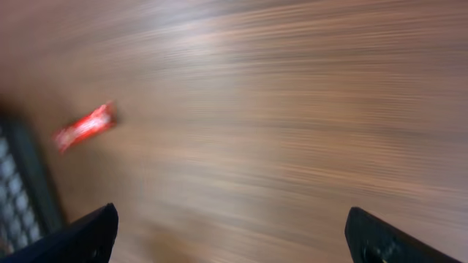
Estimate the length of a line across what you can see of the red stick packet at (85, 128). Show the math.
Physical span: about 2.7 cm
Opposite edges: (81, 119), (89, 136)
Span in the image = sqrt((89 - 81)^2 + (136 - 119)^2) = 19 px
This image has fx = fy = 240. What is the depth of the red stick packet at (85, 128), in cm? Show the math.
Distance = focal length * physical span / span in the image = 240 * 2.7 / 19 = 34.1 cm
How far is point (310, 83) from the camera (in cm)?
20.0
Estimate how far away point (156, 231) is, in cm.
36.2
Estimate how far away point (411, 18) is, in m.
0.159
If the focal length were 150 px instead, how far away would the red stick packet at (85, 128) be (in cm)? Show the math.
Distance = focal length * physical span / span in the image = 150 * 2.7 / 19 = 21.3 cm
